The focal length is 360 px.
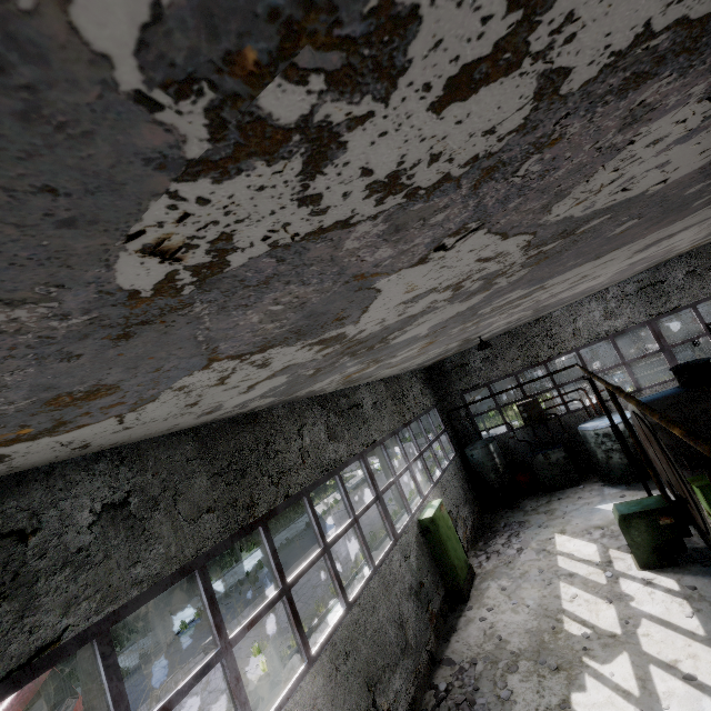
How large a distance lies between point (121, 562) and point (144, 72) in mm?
5230

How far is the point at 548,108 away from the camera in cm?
142

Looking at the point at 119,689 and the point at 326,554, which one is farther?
the point at 326,554

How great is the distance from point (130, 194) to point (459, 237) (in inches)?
76.6

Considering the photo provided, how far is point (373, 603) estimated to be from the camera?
7598 mm

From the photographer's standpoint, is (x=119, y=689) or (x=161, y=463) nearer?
(x=119, y=689)

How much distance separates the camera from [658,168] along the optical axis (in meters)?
2.67

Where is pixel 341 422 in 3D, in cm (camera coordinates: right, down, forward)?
(-37, 180, 950)

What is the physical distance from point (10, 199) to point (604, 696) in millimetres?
9696

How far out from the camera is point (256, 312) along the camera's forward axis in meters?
2.23

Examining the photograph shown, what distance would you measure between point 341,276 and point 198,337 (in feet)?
3.22

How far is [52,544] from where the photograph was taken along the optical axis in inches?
151

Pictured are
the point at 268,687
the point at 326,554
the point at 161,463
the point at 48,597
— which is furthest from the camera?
the point at 268,687

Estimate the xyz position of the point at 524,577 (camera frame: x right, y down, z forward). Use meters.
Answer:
(4.85, 6.34, 10.17)

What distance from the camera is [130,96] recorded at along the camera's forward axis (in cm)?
78

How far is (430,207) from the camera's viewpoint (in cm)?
182

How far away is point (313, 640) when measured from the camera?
37.9 feet

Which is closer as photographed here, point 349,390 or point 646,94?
point 646,94

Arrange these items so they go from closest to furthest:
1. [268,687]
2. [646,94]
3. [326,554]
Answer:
[646,94] < [326,554] < [268,687]

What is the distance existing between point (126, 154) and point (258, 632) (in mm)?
17135

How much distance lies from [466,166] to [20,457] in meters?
4.37

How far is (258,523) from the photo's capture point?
6102mm

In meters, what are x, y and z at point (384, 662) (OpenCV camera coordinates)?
(0.59, 6.17, 7.14)
